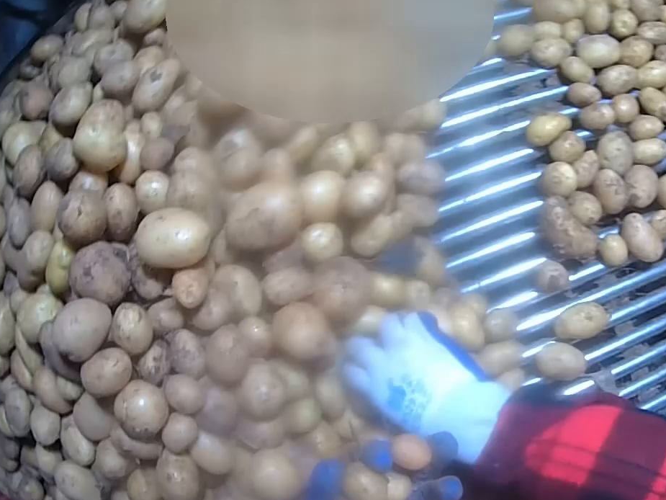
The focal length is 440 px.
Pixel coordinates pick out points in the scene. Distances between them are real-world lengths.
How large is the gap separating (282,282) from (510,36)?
36.6 cm

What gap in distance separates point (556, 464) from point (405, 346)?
14.5 centimetres

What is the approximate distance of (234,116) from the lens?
0.400 meters

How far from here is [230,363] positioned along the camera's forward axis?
333 millimetres

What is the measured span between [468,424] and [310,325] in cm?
14.8

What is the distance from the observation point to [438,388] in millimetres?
315

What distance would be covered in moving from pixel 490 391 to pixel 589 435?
0.088 metres

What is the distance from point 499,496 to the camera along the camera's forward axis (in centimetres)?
39.1

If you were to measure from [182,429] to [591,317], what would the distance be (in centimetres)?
40.8

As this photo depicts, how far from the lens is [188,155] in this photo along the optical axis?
0.393 m

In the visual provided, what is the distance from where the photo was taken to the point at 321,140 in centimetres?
41.2

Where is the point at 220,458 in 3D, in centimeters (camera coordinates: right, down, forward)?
(-11.6, 18.0, 36.9)

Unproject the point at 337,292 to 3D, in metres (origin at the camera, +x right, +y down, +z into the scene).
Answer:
(0.004, 0.036, 0.373)

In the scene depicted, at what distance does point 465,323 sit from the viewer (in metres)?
0.395

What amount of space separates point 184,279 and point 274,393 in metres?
0.117

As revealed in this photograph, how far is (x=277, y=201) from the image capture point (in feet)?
1.139

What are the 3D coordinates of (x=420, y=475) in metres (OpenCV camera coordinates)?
(0.054, 0.161, 0.285)

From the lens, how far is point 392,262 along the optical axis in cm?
42.8
